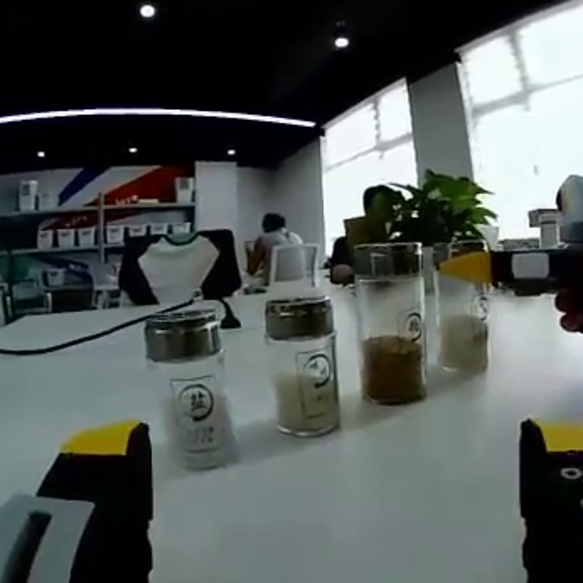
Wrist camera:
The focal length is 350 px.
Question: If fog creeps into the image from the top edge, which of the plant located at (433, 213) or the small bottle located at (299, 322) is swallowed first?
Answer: The plant.

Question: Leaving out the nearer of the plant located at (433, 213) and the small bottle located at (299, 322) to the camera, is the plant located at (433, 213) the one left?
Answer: Yes.

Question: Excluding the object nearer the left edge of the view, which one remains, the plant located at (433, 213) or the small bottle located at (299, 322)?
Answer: The plant.

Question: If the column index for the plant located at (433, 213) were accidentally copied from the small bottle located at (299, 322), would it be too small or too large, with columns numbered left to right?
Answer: Too small.

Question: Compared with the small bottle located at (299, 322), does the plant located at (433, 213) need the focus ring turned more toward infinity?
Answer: Yes.

